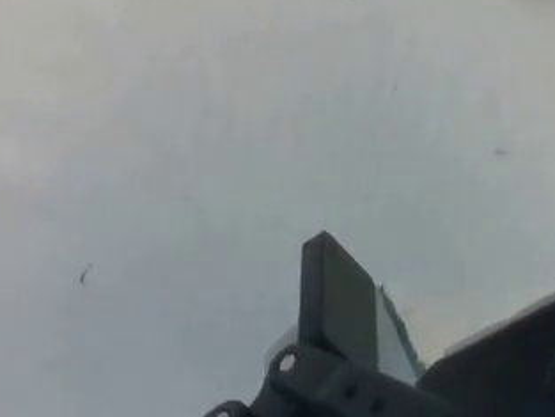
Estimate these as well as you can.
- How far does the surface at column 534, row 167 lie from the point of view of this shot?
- Looks like 0.512m.
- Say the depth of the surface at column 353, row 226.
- Roughly 0.543m from the viewpoint.
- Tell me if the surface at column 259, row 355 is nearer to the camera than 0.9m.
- yes
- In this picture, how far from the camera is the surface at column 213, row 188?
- Roughly 0.537m from the viewpoint.
